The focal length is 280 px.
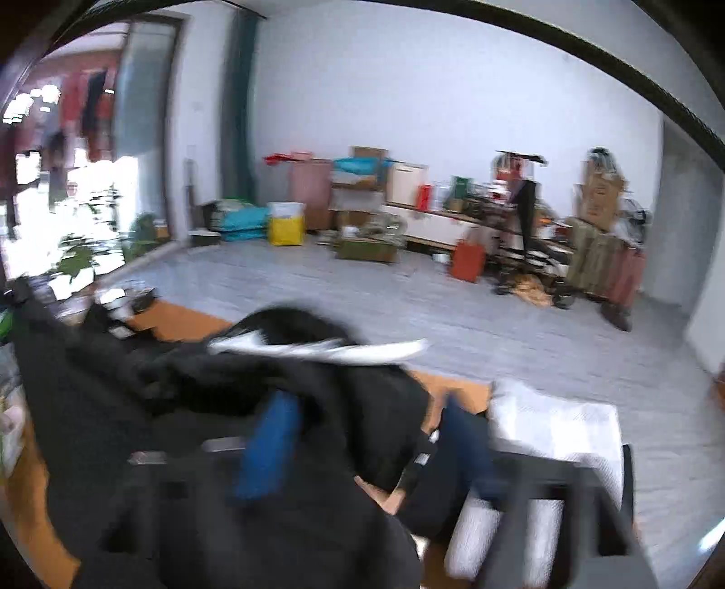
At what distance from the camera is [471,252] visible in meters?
1.803

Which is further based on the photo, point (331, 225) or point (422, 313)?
point (331, 225)

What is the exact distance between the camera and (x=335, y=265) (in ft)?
6.399

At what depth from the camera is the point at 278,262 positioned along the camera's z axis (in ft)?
6.429

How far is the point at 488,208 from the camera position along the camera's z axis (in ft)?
5.431

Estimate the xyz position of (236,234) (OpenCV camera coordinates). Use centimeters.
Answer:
(-117.5, -77.5, 237.3)

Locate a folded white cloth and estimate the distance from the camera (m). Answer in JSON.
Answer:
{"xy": [557, 430], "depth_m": 0.250}

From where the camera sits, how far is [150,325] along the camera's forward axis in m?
0.534

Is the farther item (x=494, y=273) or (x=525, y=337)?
(x=494, y=273)

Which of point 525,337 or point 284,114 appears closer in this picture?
point 525,337

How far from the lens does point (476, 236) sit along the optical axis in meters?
1.868

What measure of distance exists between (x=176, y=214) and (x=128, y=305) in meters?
2.230

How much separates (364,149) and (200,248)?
5.561 feet

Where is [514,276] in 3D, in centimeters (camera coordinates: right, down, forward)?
(111.2, -30.3, 182.5)

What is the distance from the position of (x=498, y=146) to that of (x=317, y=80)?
69.98 inches

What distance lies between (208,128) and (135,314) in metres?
2.639

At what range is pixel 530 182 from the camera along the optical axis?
1342 millimetres

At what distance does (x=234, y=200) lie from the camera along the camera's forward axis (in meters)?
2.524
